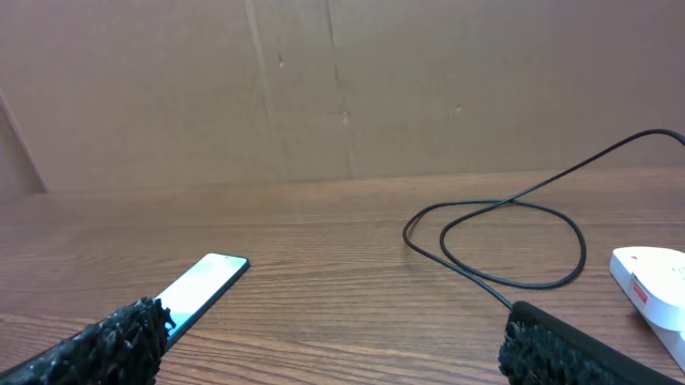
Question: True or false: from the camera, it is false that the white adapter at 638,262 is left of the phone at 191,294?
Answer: true

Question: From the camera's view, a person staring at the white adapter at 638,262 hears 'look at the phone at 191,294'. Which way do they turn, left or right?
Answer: left

